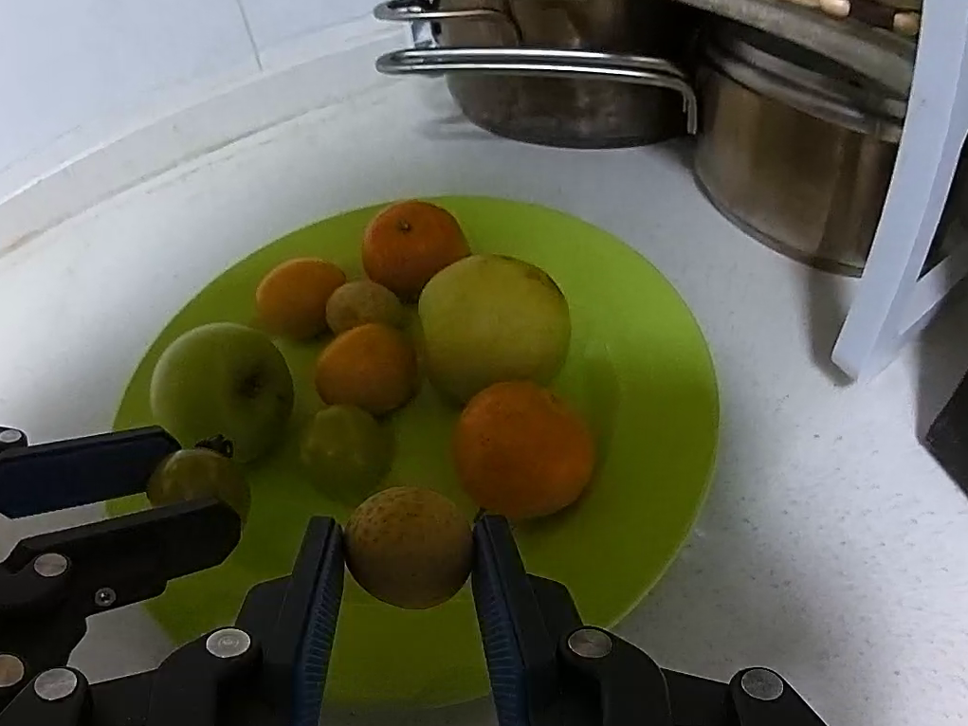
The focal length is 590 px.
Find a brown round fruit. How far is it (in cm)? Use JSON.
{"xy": [406, 537], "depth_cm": 10.9}
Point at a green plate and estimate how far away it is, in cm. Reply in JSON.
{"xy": [637, 371], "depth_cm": 18.6}
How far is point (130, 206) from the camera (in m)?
0.39
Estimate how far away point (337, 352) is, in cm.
19.7
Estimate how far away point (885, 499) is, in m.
0.15
